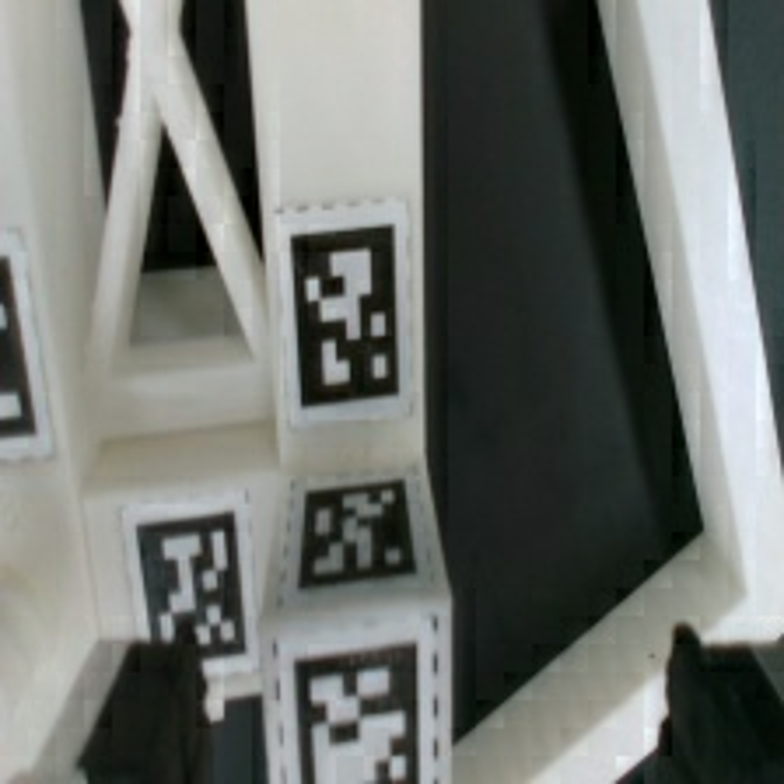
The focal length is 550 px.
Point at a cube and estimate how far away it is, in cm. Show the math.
Position in the image: (358, 603)
Edge pixels: (264, 626), (449, 626)
Span in pixels = 449 − 264 = 185 px
Real span ≈ 3.0 cm
Depth = focal length × real span / span in pixels = 550 × 3.0 / 185 = 8.9 cm
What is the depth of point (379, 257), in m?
0.109
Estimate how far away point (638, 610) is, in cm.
24.5
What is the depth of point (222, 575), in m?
0.119
